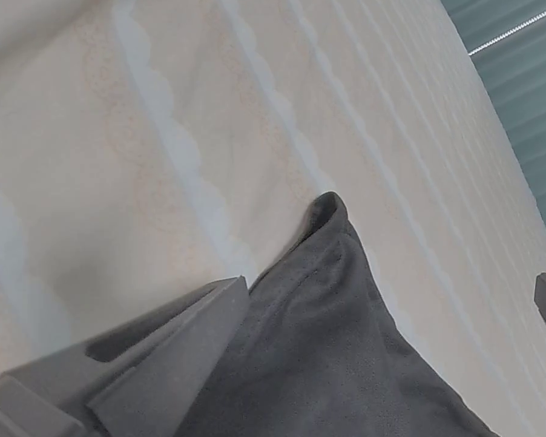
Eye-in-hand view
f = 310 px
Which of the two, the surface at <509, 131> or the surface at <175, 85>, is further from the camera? The surface at <509, 131>.
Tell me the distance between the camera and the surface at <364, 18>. 304mm.
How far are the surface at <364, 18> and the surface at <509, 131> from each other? 1226mm.
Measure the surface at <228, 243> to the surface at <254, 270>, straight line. 18mm.
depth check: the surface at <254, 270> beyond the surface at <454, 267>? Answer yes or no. No.
